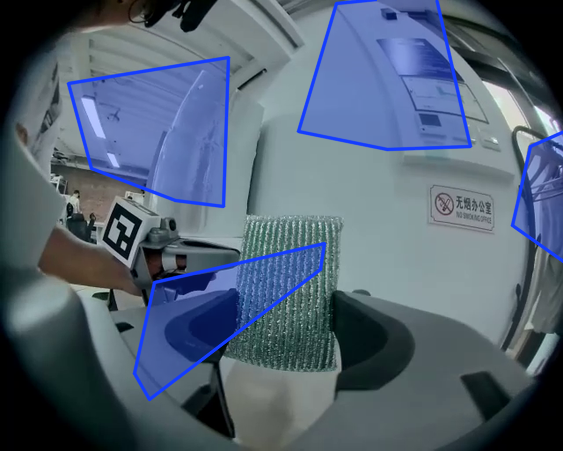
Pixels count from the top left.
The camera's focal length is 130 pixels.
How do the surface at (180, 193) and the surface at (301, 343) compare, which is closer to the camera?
Going with the surface at (301, 343).
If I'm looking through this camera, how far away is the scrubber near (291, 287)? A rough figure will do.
Its depth is about 8 cm.
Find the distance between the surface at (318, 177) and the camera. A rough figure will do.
The depth is 46 cm.
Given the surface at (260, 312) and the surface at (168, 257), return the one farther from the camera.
The surface at (168, 257) is deeper.
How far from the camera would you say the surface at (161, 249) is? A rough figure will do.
The surface at (161, 249) sits about 13 cm away.
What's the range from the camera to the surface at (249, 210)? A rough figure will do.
Its depth is about 64 cm.
